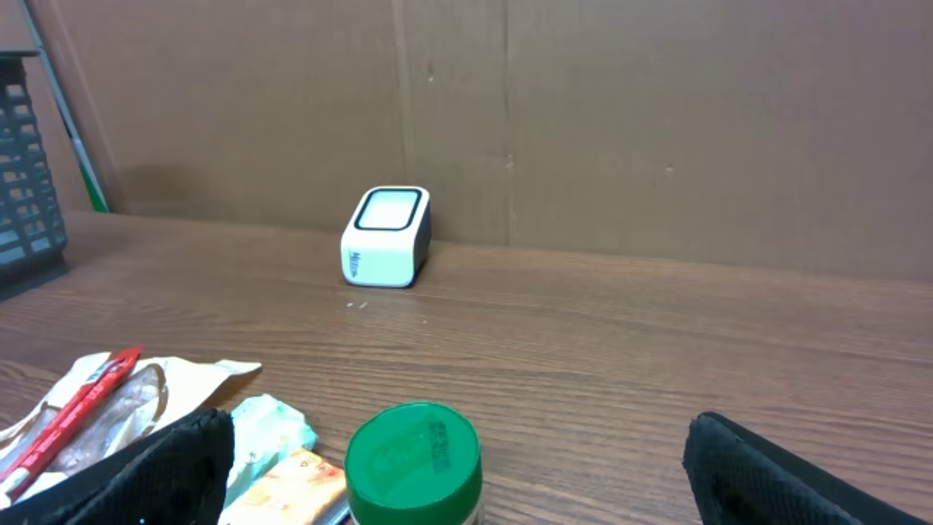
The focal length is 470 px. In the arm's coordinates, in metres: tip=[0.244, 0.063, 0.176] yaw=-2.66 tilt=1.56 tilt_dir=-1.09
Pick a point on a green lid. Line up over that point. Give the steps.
Green lid: pixel (413, 467)
Spot straight below the gripper: below the picture
Error right in the picture ≈ -0.028 m
Error up in the picture ≈ 0.087 m
Picture right, in the arm's axes = (cos(yaw), sin(yaw)) = (cos(-2.66), sin(-2.66)) = (-0.886, -0.463)
Picture up, in the arm's axes = (-sin(yaw), cos(yaw)) = (0.463, -0.886)
Move = error right * picture right + error up * picture up = -0.028 * (-0.886, -0.463) + 0.087 * (0.463, -0.886) = (0.065, -0.064) m
Target = tip + move = (0.244, 0.063) + (0.065, -0.064) = (0.309, -0.001) m
Distance to move = sqrt(0.065^2 + (-0.064)^2) = 0.091 m
Lined up before moving (within 0.02 m)? 0.091 >= 0.02, so no
